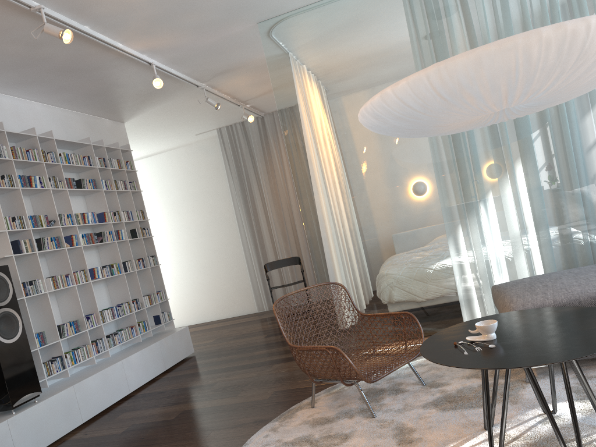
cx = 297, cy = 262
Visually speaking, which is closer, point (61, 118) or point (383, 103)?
point (383, 103)

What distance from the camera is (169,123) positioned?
6553 millimetres

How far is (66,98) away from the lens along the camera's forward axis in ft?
15.8

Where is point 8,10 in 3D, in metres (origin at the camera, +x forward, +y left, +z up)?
(3.11, 1.75, 1.52)

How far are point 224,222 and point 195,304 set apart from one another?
56.1 inches

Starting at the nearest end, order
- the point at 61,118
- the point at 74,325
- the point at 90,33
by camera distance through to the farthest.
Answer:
the point at 90,33 → the point at 74,325 → the point at 61,118

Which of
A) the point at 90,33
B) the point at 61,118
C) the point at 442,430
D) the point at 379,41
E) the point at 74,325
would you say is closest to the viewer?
the point at 442,430

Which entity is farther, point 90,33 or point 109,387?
point 109,387

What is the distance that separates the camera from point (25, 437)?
346 centimetres

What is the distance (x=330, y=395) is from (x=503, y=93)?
2.07 meters

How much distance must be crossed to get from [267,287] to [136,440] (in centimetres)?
423

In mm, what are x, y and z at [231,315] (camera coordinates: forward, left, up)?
(8085, 1038, -841)

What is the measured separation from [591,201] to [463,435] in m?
2.22

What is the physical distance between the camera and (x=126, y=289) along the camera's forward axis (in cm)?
511

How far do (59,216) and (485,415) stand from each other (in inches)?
147

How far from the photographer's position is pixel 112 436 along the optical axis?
141 inches

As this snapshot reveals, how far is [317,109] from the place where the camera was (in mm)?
4076

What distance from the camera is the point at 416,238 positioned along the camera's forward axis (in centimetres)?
400

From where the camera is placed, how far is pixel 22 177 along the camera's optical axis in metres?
4.11

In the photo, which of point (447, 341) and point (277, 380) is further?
point (277, 380)

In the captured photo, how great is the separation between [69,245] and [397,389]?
306cm

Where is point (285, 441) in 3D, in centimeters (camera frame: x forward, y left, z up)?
(279, 7, -97)

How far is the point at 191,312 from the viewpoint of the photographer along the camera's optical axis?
826 centimetres
